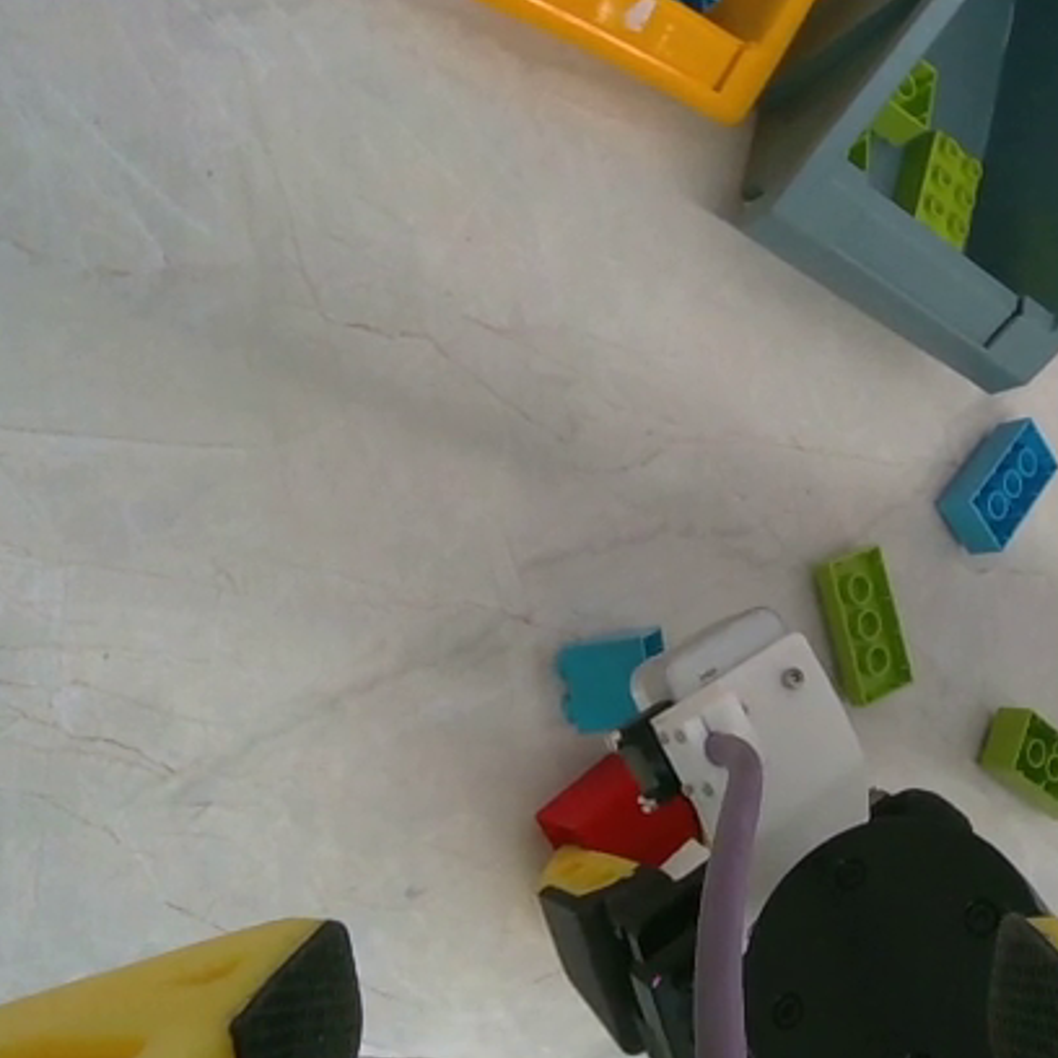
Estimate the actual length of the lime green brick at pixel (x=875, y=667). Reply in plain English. It measures roughly 6.2 cm.
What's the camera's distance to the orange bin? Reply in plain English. That's 36.9 cm.
